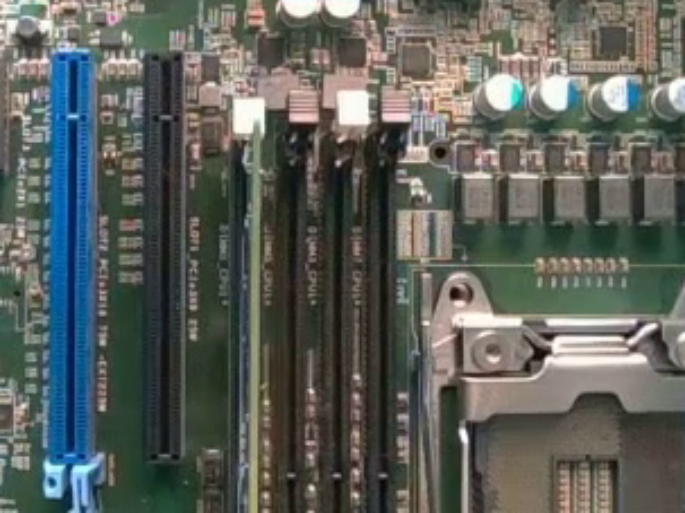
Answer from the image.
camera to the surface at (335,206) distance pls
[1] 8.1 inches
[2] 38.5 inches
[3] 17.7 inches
1
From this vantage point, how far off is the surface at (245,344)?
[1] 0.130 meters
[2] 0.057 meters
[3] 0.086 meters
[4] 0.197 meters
4
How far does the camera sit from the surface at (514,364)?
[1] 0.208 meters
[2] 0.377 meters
1
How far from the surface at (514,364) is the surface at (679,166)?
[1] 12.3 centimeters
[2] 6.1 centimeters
2
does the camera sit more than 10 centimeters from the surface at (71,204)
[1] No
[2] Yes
2
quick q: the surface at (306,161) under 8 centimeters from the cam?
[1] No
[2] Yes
1
